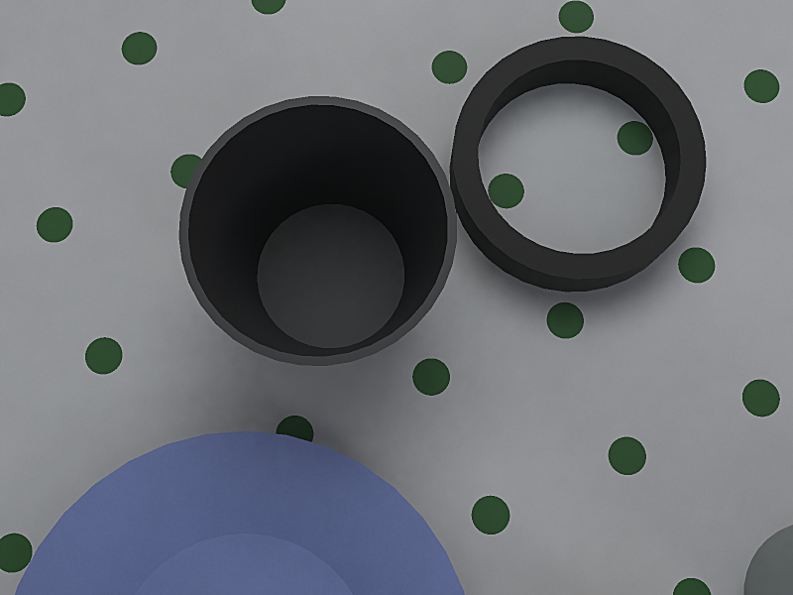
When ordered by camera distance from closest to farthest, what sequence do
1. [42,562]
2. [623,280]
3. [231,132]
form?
[231,132] < [42,562] < [623,280]

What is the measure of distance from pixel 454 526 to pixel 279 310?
10.5cm

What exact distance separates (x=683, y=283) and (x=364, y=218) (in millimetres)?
127

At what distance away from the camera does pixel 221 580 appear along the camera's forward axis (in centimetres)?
41.0

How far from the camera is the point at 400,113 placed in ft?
1.473

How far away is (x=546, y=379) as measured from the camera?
428mm

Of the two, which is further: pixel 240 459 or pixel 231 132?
pixel 240 459

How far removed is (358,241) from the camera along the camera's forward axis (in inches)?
17.11

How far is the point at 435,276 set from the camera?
364 millimetres

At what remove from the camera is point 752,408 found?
426 millimetres

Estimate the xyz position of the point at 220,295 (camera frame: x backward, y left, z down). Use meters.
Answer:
(-0.375, 0.059, -0.001)

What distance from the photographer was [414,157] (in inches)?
14.65

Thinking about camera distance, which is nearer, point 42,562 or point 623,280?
point 42,562

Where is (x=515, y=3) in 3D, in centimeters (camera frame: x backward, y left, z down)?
(-45.8, -4.9, -12.0)

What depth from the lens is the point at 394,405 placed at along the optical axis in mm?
427

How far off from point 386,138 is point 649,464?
0.159 meters

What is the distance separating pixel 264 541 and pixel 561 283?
14.6cm
